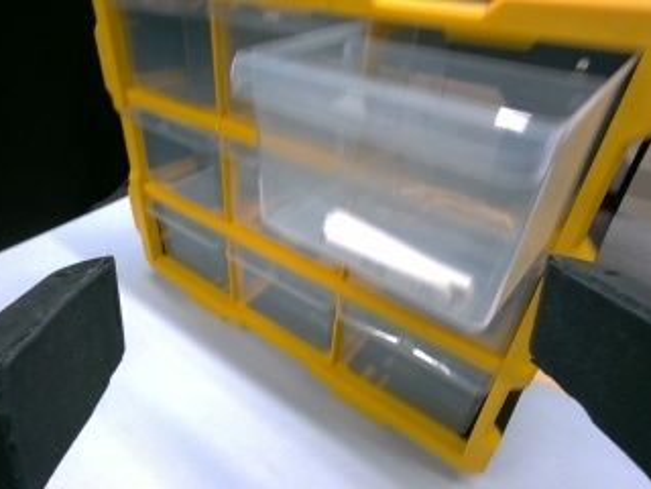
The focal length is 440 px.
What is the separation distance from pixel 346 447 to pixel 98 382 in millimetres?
305

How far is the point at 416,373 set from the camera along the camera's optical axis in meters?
0.335

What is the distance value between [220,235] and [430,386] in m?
0.214

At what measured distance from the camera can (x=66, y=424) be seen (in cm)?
7.1

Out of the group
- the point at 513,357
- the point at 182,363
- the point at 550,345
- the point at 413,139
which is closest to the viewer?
the point at 550,345

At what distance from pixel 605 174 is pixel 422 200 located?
8.9cm

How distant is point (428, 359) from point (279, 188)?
0.573ft

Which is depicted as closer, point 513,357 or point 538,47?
point 538,47

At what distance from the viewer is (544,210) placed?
159 mm

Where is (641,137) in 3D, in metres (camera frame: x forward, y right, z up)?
(0.185, 0.124, 0.042)

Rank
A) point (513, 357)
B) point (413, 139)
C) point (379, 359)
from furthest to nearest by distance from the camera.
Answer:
point (379, 359)
point (513, 357)
point (413, 139)

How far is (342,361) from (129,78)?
313 mm

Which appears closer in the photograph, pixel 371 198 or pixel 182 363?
pixel 371 198

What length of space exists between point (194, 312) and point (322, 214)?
311 mm

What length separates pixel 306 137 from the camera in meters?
0.175

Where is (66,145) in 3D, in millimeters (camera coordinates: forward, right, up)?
(1151, -713, 271)

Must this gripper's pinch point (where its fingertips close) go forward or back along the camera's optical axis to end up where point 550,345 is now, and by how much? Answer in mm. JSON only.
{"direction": "back", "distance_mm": 19}

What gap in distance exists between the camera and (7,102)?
965mm

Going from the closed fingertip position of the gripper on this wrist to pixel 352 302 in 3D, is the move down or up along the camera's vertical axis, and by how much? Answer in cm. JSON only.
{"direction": "down", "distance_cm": 3.6}

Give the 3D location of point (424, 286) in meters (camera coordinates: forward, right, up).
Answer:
(0.179, 0.038, -0.017)

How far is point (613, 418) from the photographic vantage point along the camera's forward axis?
0.081m

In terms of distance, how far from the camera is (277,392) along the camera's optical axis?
38.7cm

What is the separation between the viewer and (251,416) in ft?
1.199

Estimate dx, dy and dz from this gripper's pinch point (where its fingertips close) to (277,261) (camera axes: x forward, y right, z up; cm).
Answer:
(24.9, -3.9, -0.8)

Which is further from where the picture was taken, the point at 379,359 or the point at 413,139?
the point at 379,359

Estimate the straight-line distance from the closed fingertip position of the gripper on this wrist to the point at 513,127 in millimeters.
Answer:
68

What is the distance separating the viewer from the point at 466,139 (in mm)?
136
